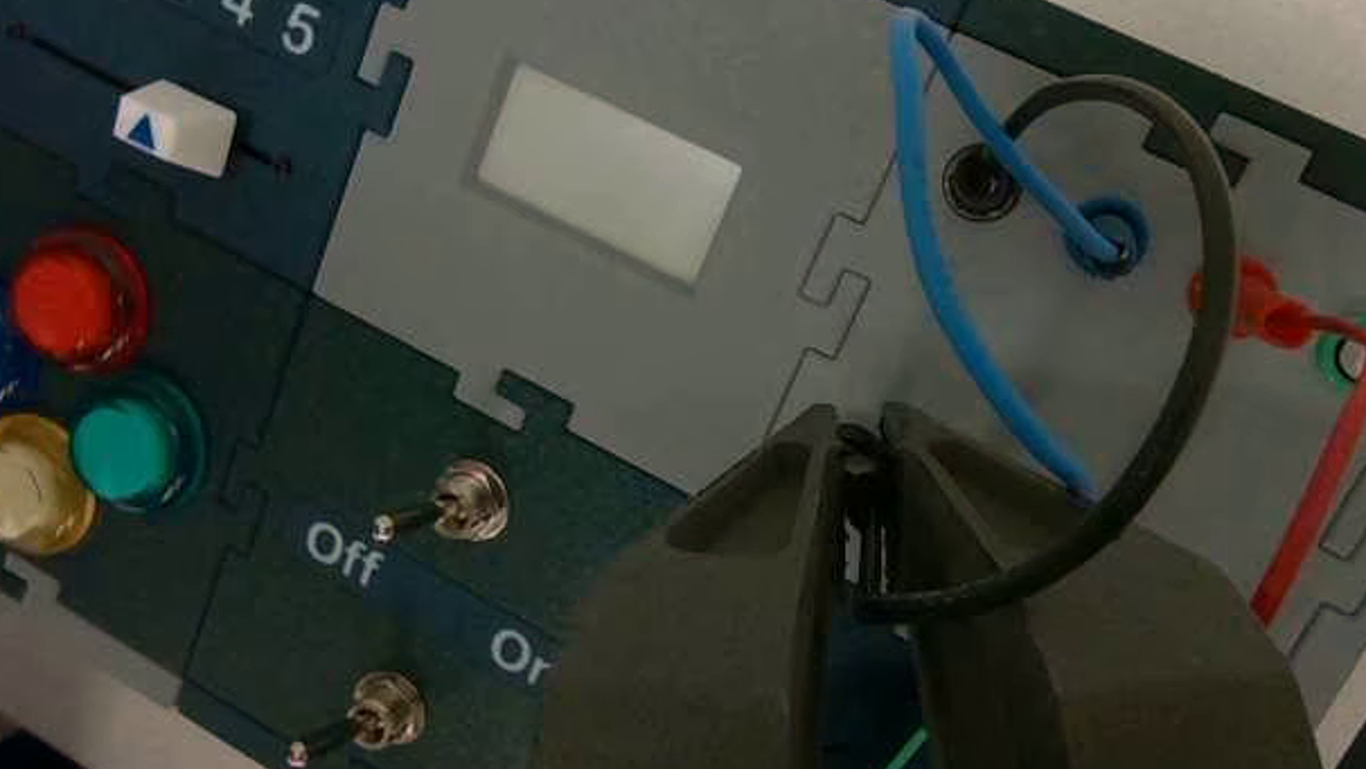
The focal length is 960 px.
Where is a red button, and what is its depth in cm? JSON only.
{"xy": [80, 294], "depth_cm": 20.0}
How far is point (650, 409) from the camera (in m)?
0.184
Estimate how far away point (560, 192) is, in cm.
18.3
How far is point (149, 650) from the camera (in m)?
0.218
